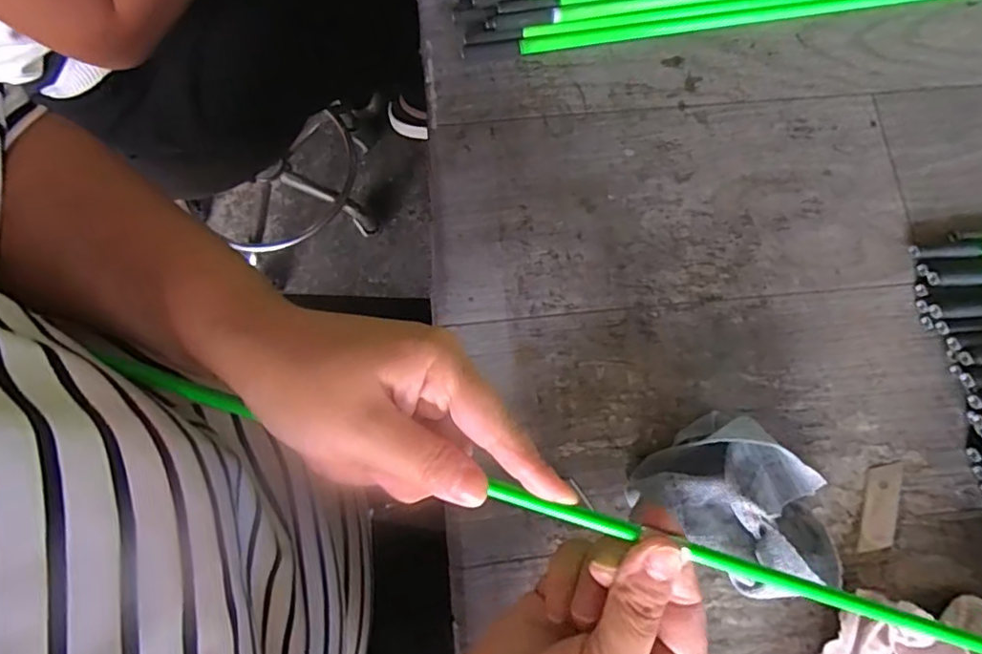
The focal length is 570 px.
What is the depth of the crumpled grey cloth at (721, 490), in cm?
28.1
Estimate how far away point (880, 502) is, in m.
0.302
